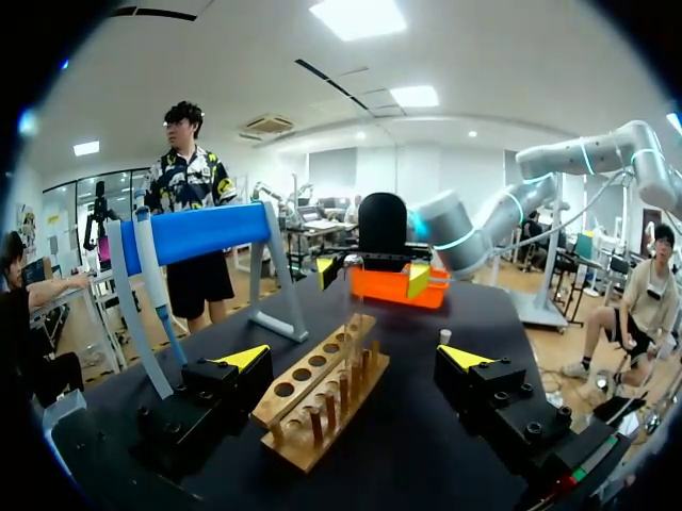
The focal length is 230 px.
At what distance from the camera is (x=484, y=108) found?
7.720ft

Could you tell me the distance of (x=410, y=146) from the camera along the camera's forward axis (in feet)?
15.73

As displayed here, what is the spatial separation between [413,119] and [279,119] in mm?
2334

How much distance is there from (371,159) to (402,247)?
574.4cm

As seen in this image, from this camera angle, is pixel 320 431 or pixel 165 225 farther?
pixel 165 225

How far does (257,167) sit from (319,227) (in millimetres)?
3800

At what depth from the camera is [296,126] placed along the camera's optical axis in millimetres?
3794

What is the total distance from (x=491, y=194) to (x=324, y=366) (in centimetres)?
543.4

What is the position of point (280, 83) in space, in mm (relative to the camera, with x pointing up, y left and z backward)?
(2277, 883, -2031)

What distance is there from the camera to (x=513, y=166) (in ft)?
12.66

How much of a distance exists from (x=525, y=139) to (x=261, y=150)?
5919 millimetres

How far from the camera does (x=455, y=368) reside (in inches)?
3.03

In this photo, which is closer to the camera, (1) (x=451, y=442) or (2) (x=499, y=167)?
(1) (x=451, y=442)

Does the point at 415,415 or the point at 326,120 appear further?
the point at 326,120

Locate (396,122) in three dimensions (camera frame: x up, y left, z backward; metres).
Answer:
(2.587, -0.814, -3.442)

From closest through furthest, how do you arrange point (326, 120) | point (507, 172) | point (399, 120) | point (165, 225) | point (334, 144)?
point (165, 225), point (399, 120), point (326, 120), point (507, 172), point (334, 144)

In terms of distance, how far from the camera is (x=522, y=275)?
126.70 inches

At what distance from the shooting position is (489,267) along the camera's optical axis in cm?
344.9

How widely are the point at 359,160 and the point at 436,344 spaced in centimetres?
587.6

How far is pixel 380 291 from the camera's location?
2.014 ft

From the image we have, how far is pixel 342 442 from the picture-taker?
0.703ft

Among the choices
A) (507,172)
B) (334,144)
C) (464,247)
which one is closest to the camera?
(464,247)

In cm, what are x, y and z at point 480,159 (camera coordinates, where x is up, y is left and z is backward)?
(244.5, -292.4, -414.9)
